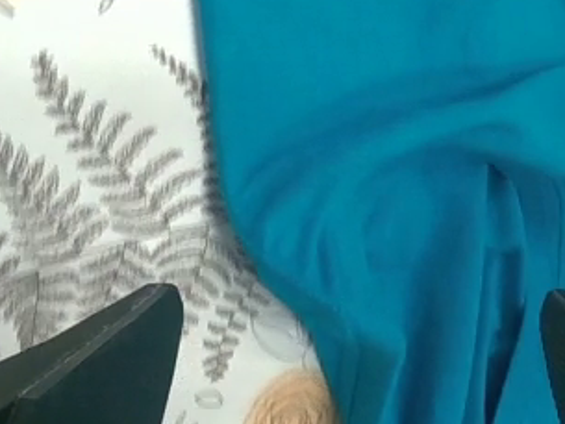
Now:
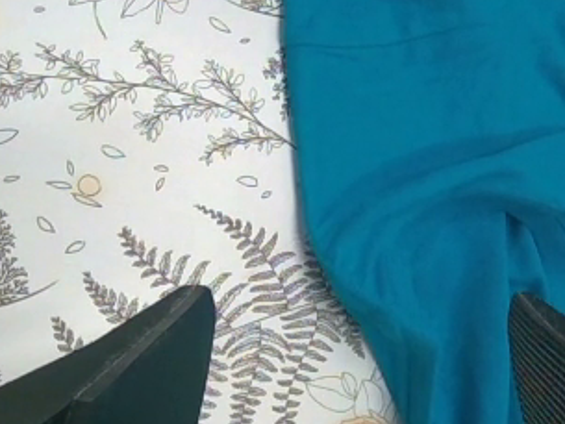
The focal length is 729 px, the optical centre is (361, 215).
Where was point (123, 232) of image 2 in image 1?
[39, 58]
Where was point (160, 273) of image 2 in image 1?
[83, 131]
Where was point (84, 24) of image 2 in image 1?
out of view
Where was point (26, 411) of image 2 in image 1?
on the gripper
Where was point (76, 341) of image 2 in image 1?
out of view
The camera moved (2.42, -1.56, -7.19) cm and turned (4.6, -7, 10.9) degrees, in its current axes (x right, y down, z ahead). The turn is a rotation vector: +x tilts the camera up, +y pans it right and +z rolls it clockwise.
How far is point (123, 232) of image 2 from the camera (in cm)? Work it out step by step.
Same point in image 1: (39, 58)
Lens distortion: small
With the camera's turn undone = (39, 58) rotated by (-4.6, 7, -10.9) degrees = (126, 175)
Parallax in y = 175 - 232 = -57 px
Pixels from centre = 175 - 215 = -40 px
Depth = (focal length * move down - pixels from centre * move ahead) / parallax = (729 * (-1.56) - (-40) * (-7.19)) / (-57) = (-1137.24 - 287.6) / (-57) = -1424.84 / (-57) = 25.0 cm
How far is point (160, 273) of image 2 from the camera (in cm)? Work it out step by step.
Same point in image 1: (83, 131)
Lens distortion: small
With the camera's turn undone = (83, 131) rotated by (-4.6, 7, -10.9) degrees = (176, 235)
Parallax in y = 235 - 273 = -38 px
Pixels from centre = 235 - 215 = 20 px
Depth = (focal length * move down - pixels from centre * move ahead) / parallax = (729 * (-1.56) - 20 * (-7.19)) / (-38) = (-1137.24 - (-143.8)) / (-38) = -993.44 / (-38) = 26.1 cm
